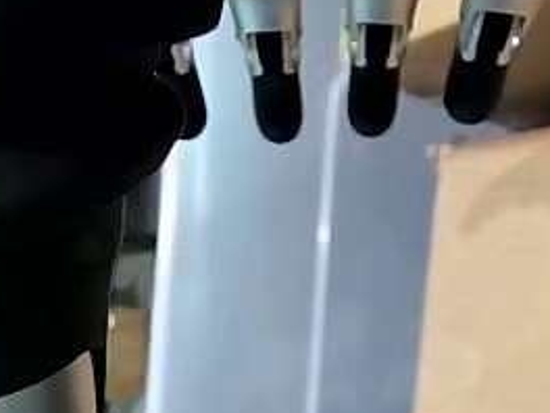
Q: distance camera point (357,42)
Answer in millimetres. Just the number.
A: 159
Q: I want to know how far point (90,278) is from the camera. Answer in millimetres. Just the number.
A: 67
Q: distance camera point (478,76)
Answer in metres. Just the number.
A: 0.151
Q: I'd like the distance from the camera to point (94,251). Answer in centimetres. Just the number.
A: 6.6
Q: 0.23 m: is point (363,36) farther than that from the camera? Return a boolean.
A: False
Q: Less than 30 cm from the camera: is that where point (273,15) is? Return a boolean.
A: True
